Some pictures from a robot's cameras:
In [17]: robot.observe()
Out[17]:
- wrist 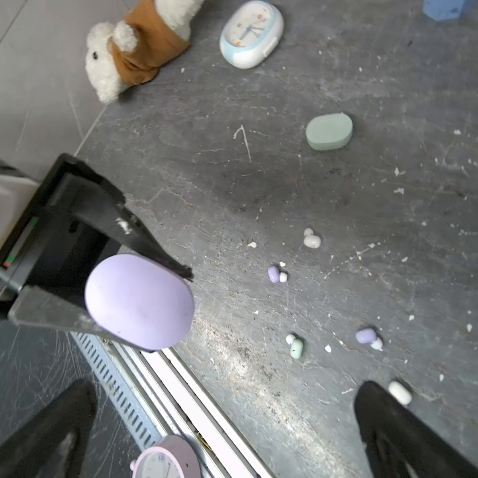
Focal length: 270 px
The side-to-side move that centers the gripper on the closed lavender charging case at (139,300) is 4.5 cm left.
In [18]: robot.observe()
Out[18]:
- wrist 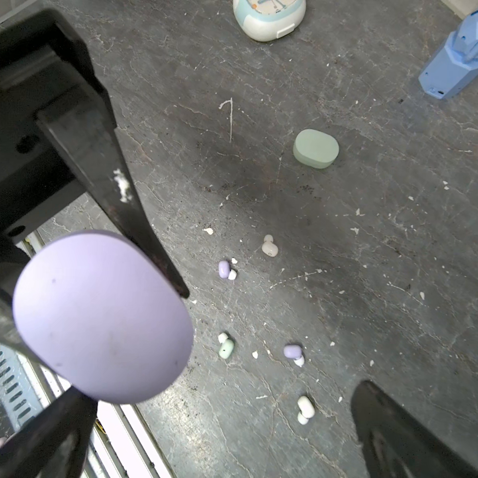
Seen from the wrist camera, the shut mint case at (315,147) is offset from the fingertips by 12.4 cm right.
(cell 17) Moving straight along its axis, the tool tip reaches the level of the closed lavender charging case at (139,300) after 5.4 cm.
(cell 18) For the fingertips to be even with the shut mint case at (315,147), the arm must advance 31.1 cm.
